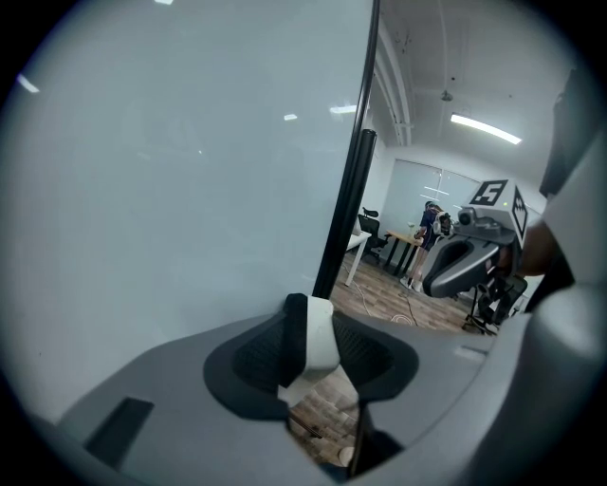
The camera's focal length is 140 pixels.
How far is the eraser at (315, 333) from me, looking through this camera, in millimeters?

Roughly 89 mm.

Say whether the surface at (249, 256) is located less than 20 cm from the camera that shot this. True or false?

true

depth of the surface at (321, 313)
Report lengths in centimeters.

Roughly 9.9 cm.

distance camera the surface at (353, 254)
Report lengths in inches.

The camera is 113.5 in from the surface at (353, 254).

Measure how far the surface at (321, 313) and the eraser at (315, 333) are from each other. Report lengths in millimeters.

They're about 15 mm apart.

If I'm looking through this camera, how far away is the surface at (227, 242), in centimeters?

Approximately 7.1 cm.

